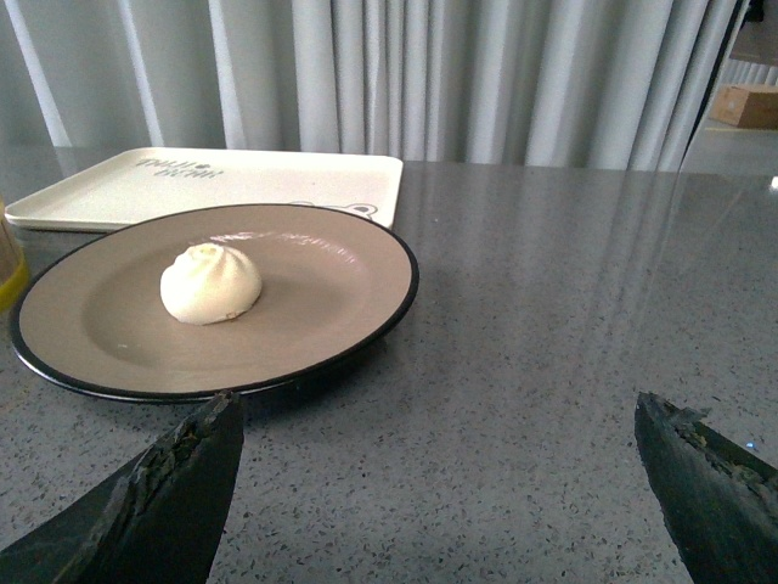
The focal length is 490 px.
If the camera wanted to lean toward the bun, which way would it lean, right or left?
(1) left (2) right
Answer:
(1) left
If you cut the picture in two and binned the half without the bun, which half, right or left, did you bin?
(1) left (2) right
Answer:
(2) right
